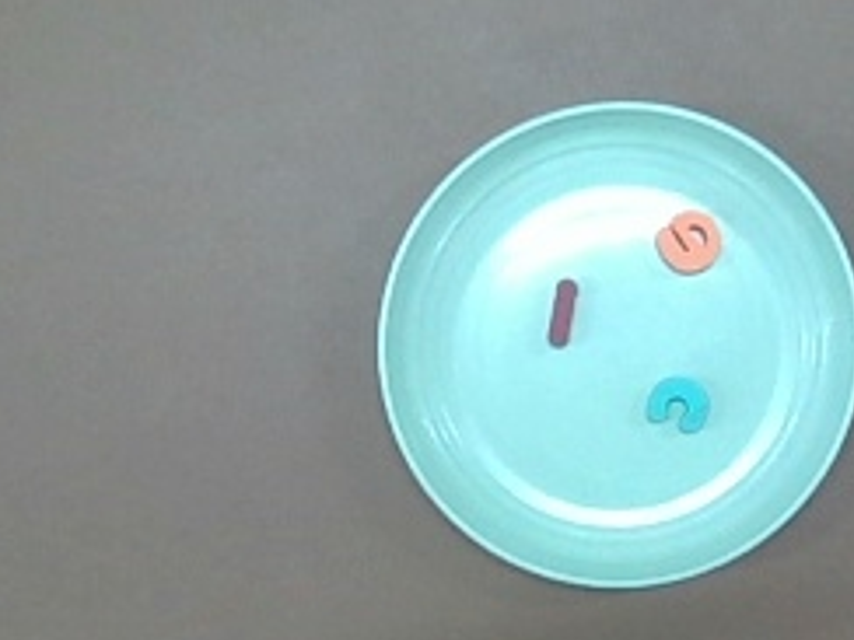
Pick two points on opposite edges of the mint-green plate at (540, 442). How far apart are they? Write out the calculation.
Physical span ≈ 19.7 cm
Opposite edges: (621, 103), (621, 585)
Span in the image = 585 − 103 = 482 px
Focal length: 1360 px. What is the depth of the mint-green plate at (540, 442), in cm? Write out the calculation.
Depth = focal length × physical span / span in the image = 1360 × 19.7 / 482 = 55.6 cm
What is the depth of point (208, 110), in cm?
56.6
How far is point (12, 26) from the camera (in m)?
0.56
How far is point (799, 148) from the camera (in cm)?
56.3
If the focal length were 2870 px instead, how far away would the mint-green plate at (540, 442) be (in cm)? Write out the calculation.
Depth = focal length × physical span / span in the image = 2870 × 19.7 / 482 = 117.3 cm
